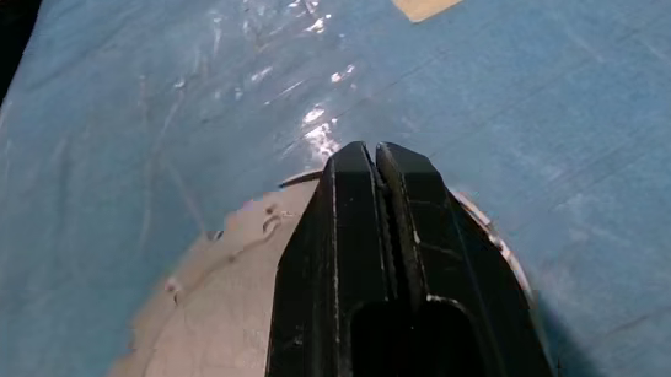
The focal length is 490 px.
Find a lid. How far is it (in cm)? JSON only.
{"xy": [219, 308], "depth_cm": 11.2}
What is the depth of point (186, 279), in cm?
12.9
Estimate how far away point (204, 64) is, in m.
0.270
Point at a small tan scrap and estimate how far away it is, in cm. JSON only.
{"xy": [427, 4], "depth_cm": 21.8}
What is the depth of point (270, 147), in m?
0.204
